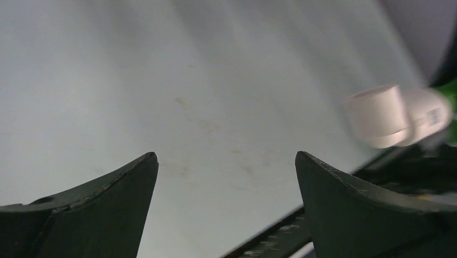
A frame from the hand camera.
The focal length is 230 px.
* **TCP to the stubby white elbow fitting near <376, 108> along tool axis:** 2.8 cm
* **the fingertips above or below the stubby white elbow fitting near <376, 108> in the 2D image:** below
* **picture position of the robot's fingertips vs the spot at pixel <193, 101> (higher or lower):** lower
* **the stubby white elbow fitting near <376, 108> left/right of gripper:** right
